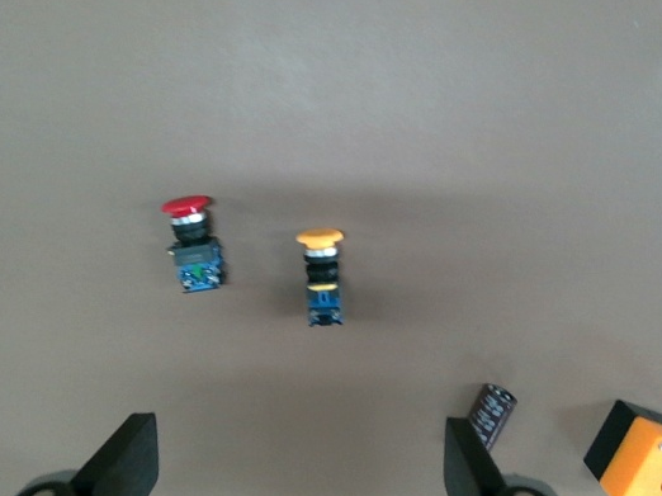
Q: What forward distance along the approach axis separates the fingertips from the yellow-capped button located at x=321, y=275 (mm)?
A: Around 255 millimetres.
Q: Fingertips to the orange box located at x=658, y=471: how far (mm)?
A: Around 414 millimetres.
Q: You're trying to reach the red-capped button located at x=190, y=241. Move left or right?
A: Left.
Q: Is the black capacitor less than 500 millimetres away from the gripper tips or not? (Y/N)
A: Y.
Q: In the wrist image, what vertical offset does the red-capped button located at x=190, y=241 have from the end effector's pointing axis (mm)?
A: 38 millimetres up.
